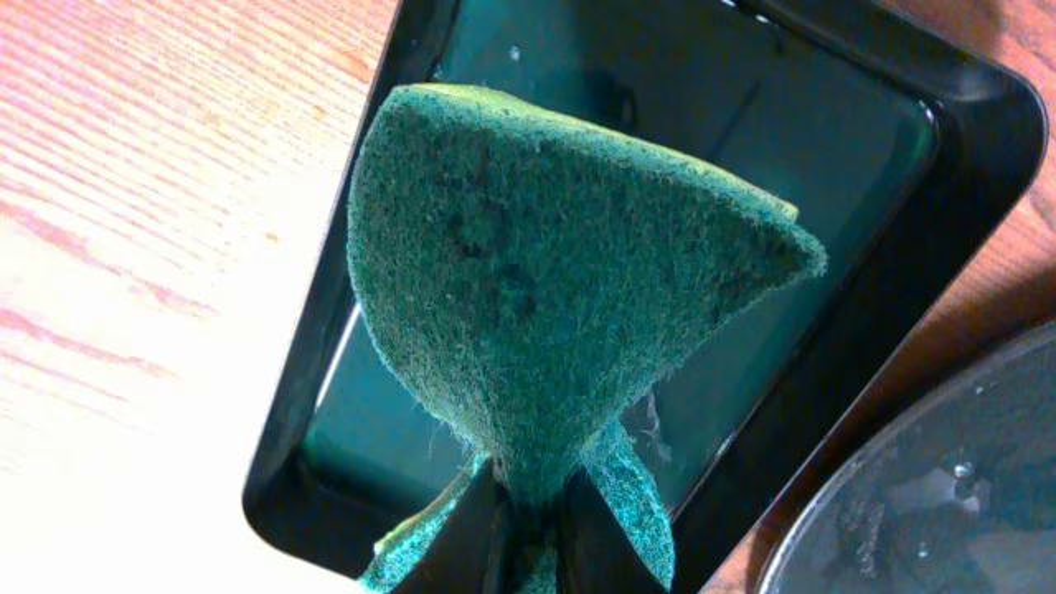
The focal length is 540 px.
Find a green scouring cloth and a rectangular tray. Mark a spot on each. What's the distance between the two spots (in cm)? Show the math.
Green scouring cloth: at (563, 248), depth ≈ 7.4 cm
Rectangular tray: at (842, 73), depth ≈ 18.2 cm
Gap across the image ≈ 12.4 cm
Depth gap = 18.2 − 7.4 = 10.8 cm
Distance = √(gap across the image² + depth gap²) = √(12.4² + 10.8²) = 16.4 cm
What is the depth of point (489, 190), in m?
0.073
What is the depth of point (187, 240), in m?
0.222
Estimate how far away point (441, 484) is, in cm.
25.3
